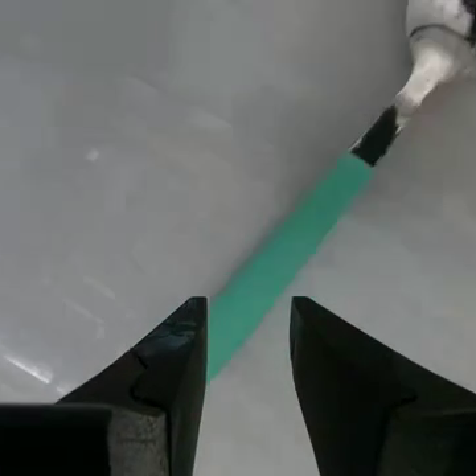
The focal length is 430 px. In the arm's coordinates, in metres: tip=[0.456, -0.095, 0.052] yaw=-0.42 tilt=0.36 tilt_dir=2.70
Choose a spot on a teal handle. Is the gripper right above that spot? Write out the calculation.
Teal handle: pixel (241, 304)
Where the gripper would land: (287, 259)
Gap right in the image ≈ -0.017 m
Gap up in the image ≈ -0.022 m
Image right, in the arm's axes = (cos(yaw), sin(yaw)) = (cos(-0.42), sin(-0.42)) = (0.913, -0.408)
Image up, in the arm's axes = (-sin(yaw), cos(yaw)) = (0.408, 0.913)
Move = gap right * image right + gap up * image up = -0.017 * (0.913, -0.408) + (-0.022) * (0.408, 0.913) = (-0.024, -0.013) m
Goal = tip + move = (0.456, -0.095) + (-0.024, -0.013) = (0.432, -0.108) m
Distance to move = sqrt((-0.024)^2 + (-0.013)^2) = 0.027 m
Lined up (within 0.02 m)? 0.027 >= 0.02, so no
